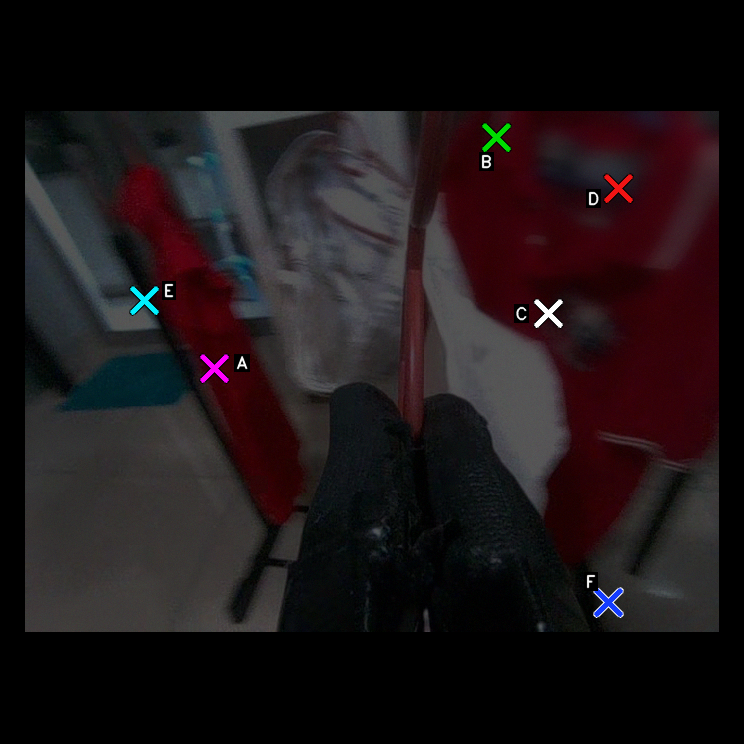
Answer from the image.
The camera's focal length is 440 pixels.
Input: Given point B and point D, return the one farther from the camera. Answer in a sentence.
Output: Out of point B and point D, the one further from the camera is point B.
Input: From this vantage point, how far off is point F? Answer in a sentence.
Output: From the viewpoint of this photo, point F is 0.843 m away.
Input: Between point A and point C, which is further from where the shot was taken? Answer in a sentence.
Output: Comparing point A and point C, the more distant object is point A.
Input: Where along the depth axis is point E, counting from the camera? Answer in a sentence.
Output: The distance from the camera to point E is 0.687 m.
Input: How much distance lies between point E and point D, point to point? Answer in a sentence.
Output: Point E and point D sit about 0.655 m from each other.
